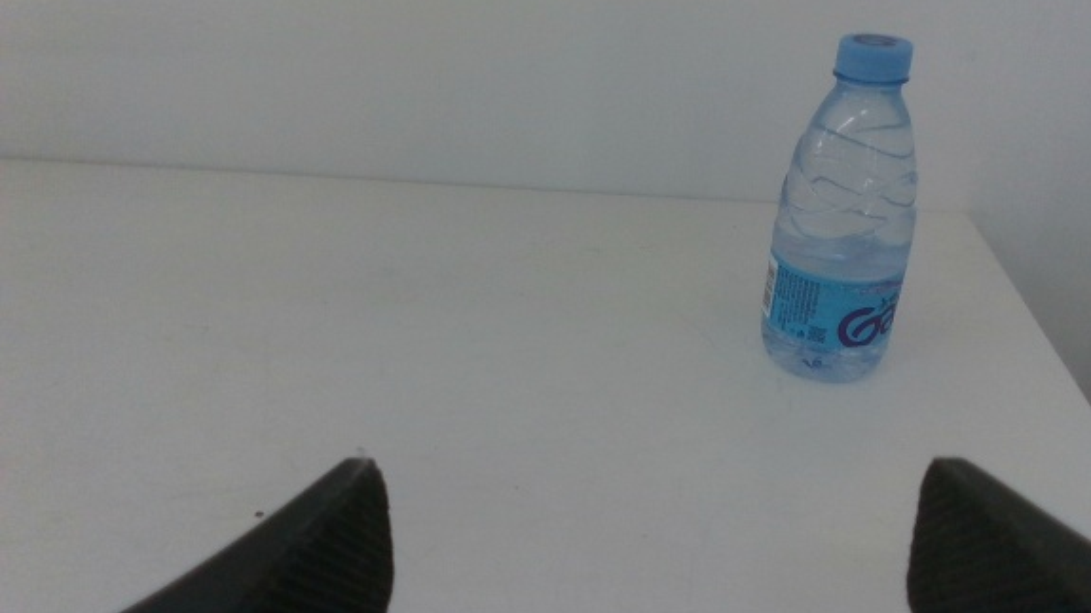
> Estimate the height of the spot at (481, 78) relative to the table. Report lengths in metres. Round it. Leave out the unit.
0.08
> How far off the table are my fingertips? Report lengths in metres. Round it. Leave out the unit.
0.17
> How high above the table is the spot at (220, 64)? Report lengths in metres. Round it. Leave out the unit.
0.08
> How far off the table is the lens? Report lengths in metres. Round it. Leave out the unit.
0.25
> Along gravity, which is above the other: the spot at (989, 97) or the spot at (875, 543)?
spot at (989, 97)
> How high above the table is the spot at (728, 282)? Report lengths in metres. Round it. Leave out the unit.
0.00
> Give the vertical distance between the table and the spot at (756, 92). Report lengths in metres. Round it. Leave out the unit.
0.08
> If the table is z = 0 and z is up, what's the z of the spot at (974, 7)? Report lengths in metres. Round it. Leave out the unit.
0.15
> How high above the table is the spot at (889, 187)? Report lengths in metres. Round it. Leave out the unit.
0.11
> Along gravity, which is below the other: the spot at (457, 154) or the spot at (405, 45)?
spot at (457, 154)
